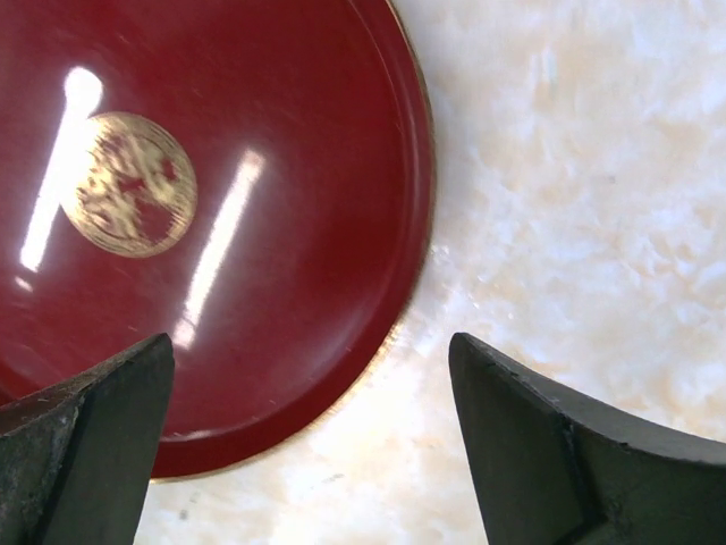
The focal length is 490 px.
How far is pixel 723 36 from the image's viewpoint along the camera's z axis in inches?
9.15

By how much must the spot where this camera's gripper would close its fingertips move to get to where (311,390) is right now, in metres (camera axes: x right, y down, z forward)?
(-0.011, 0.040, 0.107)

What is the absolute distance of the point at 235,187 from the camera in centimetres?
24.0

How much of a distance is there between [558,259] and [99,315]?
0.240 meters

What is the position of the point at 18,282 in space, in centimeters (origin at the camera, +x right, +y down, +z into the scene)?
(-18.6, 0.5, 24.8)

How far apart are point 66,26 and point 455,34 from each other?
187mm

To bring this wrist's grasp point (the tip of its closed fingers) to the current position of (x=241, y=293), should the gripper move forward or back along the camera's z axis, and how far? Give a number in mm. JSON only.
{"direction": "forward", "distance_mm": 102}

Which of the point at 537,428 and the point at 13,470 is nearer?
the point at 13,470

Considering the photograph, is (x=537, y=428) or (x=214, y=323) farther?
(x=214, y=323)

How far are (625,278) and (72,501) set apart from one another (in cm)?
25.2

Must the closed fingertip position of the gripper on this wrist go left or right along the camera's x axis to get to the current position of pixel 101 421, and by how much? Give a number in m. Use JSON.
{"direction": "left", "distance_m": 0.036}

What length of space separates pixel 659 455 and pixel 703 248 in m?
0.228

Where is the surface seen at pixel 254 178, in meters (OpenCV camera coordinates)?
(-0.054, -0.046, 0.239)

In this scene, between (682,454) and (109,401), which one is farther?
(109,401)

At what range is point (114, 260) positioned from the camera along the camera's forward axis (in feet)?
0.809

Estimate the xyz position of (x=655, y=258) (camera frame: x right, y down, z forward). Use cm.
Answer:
(14.2, -0.7, 25.1)

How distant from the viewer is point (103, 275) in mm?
248

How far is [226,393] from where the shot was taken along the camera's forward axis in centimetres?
25.9

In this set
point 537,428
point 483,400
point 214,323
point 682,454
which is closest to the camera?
point 682,454

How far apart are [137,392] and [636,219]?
0.236 m

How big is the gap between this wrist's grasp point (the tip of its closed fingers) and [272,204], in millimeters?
113

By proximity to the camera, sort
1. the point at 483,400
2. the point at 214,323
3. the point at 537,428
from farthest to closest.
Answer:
1. the point at 214,323
2. the point at 483,400
3. the point at 537,428

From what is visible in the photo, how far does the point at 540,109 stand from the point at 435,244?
0.261ft

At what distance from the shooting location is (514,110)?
23.8 centimetres

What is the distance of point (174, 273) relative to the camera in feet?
0.813

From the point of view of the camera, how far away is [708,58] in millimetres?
234

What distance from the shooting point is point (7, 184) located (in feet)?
0.786
